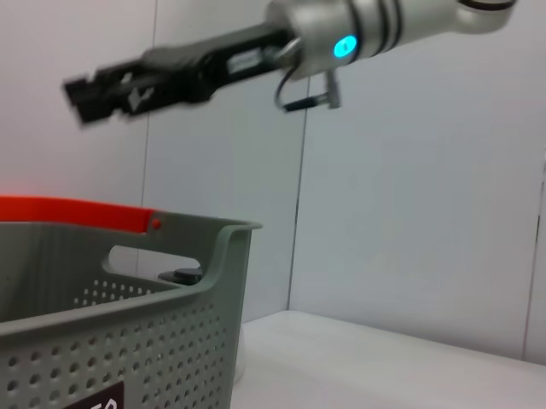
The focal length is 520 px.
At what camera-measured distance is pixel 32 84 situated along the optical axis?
0.488 m

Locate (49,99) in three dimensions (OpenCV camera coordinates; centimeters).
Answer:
(-20.9, -10.5, 50.4)

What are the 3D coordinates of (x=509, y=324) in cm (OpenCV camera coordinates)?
(36.1, 17.3, 78.2)

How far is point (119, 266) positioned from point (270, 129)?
1.119 ft

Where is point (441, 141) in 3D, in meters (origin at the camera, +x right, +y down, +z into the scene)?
(0.272, -0.106, 0.817)

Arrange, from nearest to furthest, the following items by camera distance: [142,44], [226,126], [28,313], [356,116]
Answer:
[28,313], [142,44], [226,126], [356,116]

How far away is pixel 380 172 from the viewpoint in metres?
0.862

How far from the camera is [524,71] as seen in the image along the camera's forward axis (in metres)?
0.761

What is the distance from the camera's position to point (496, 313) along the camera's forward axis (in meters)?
0.790

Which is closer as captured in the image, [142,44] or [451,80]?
[142,44]

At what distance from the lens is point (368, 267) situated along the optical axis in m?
0.879

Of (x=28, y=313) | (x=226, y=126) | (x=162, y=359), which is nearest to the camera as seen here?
(x=162, y=359)

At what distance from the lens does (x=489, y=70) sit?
2.567 ft

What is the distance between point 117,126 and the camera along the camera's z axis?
57.6cm

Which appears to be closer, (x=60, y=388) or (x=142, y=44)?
(x=60, y=388)

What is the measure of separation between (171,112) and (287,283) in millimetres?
418

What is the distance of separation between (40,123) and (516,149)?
25.24 inches

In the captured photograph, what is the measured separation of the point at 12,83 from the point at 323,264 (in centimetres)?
59.2

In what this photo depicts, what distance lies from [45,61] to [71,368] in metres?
0.353

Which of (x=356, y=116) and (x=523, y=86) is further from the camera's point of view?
(x=356, y=116)

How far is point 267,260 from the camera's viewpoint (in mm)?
871

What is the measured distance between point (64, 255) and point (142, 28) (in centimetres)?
26.9

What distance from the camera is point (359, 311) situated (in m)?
0.889
